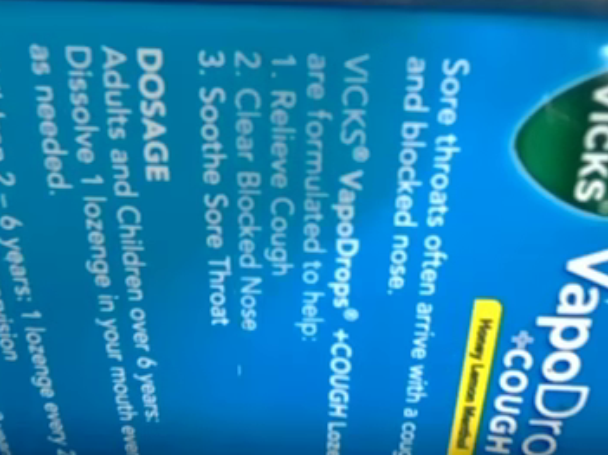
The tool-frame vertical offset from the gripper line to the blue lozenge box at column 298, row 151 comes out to 2.1 inches up.
